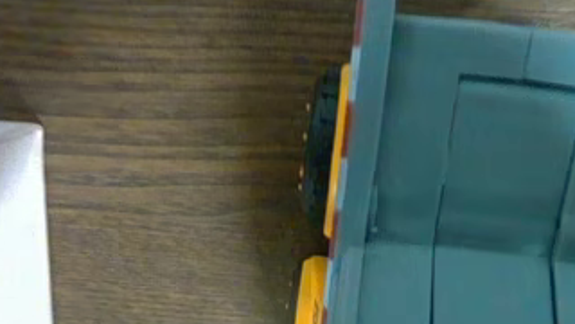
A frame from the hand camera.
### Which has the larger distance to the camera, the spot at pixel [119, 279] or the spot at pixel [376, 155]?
the spot at pixel [119, 279]

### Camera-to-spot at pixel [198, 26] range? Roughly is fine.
around 14 centimeters

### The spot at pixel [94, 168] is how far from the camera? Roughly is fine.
around 15 centimeters

